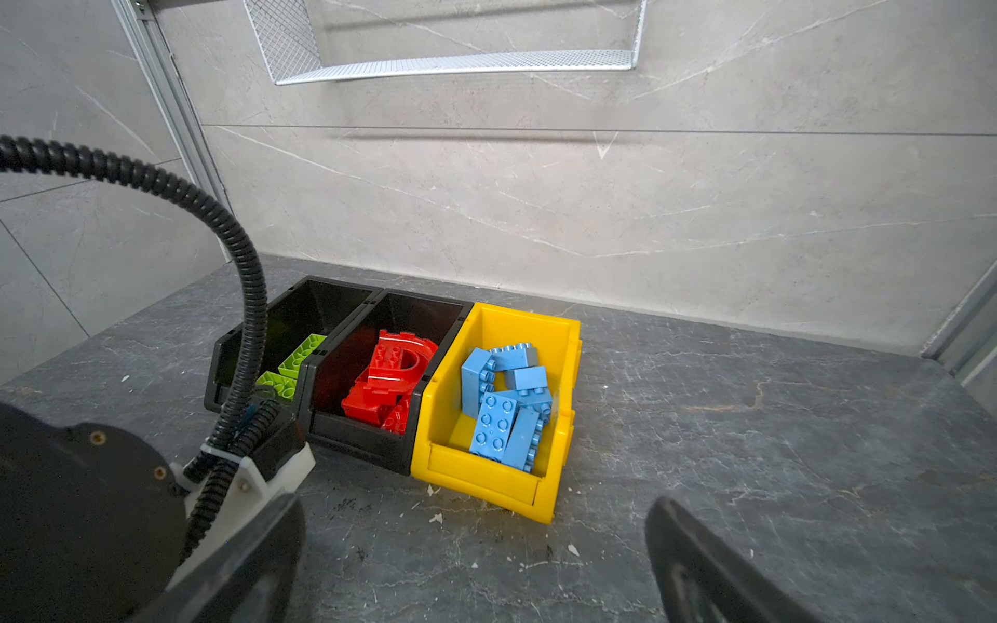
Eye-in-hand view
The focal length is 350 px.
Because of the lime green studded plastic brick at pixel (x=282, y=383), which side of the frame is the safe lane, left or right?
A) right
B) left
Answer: A
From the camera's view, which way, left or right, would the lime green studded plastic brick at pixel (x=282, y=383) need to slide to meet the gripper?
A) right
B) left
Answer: A
